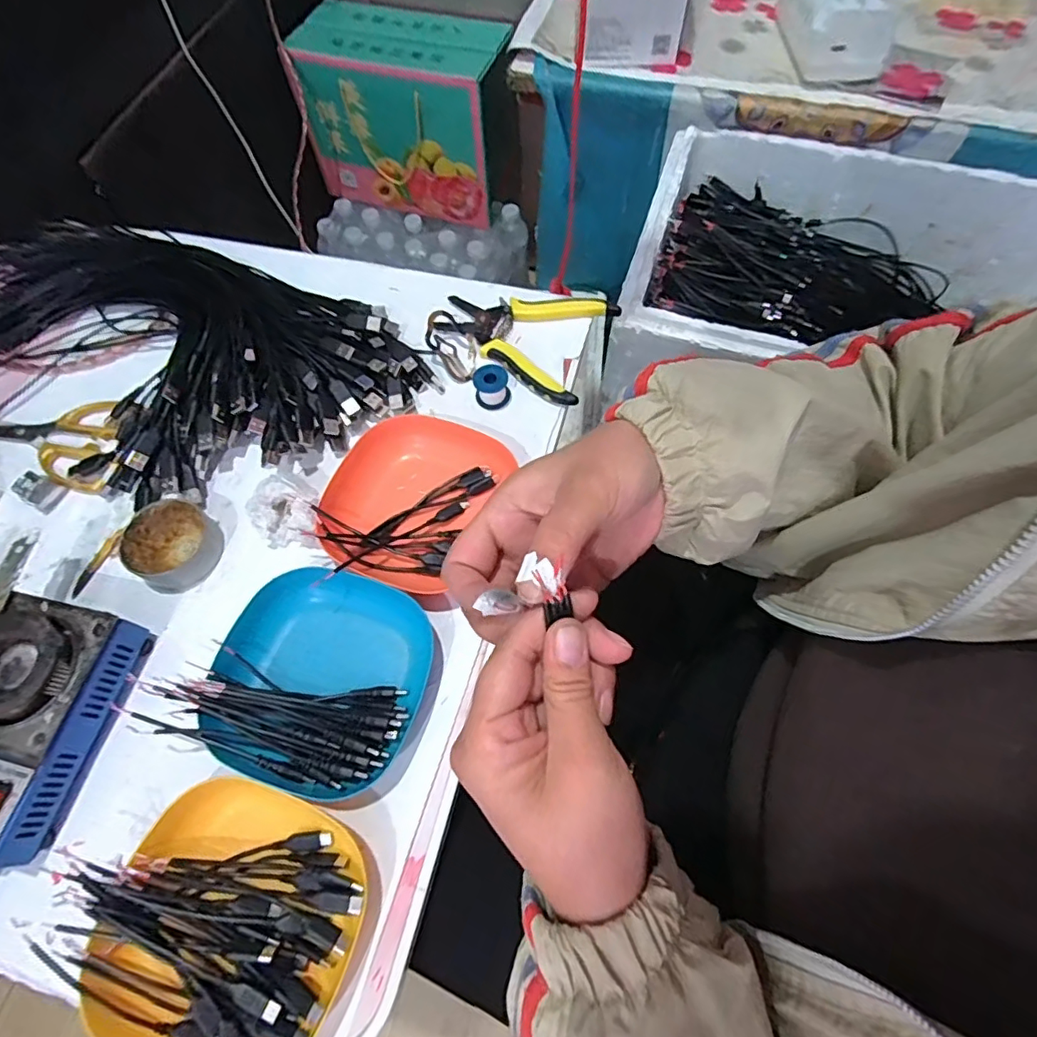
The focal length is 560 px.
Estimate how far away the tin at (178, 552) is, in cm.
43.8
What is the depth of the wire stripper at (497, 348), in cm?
52.4
